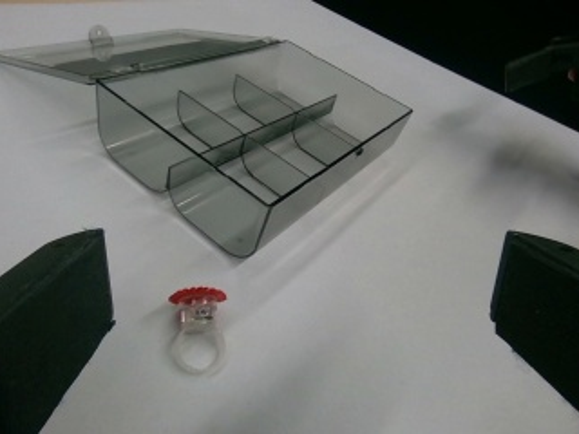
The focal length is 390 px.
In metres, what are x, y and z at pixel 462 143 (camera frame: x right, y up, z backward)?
(0.171, 0.073, -0.400)

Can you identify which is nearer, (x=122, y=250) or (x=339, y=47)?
(x=122, y=250)

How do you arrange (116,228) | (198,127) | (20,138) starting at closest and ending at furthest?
(116,228)
(20,138)
(198,127)

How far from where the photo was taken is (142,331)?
0.164 meters

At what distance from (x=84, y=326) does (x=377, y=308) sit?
16.7cm

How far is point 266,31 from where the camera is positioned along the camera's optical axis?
46.6 cm

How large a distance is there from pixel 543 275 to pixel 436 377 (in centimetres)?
13.8

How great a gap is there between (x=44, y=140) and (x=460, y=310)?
264 millimetres

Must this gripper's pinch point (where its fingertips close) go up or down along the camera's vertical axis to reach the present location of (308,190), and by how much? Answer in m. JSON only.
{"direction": "up", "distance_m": 0.021}

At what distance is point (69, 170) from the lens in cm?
21.3

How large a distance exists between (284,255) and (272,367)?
6.6 centimetres

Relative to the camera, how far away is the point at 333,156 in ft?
0.999

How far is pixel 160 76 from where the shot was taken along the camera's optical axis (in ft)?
0.785

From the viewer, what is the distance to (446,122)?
1.404ft

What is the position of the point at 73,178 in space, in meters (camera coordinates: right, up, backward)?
(-0.120, 0.022, -0.211)

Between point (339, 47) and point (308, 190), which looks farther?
point (339, 47)

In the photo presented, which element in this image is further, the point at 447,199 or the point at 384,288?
the point at 447,199

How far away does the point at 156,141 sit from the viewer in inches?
7.72

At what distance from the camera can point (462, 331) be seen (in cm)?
22.1

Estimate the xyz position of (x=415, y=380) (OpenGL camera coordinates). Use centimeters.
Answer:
(5.9, -7.8, -18.9)

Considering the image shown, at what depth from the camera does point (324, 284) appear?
0.215m

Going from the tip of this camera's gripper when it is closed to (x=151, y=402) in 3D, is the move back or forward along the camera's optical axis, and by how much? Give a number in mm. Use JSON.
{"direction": "forward", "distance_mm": 32}

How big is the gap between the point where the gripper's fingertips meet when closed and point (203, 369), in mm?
83

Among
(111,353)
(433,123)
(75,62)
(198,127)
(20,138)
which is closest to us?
(111,353)

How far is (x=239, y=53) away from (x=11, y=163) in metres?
0.173

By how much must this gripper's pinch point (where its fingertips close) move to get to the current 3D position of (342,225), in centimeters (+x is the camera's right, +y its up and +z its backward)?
(3.1, 0.2, -14.1)

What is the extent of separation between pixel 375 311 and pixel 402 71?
1.258ft
